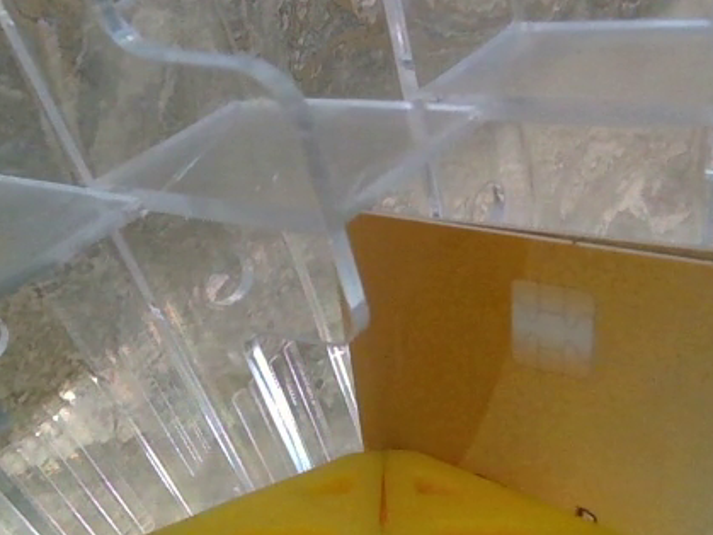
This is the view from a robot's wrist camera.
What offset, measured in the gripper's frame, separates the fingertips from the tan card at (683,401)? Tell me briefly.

2.9 cm to the right, 3.0 cm up and 1.8 cm back, relative to the hand.

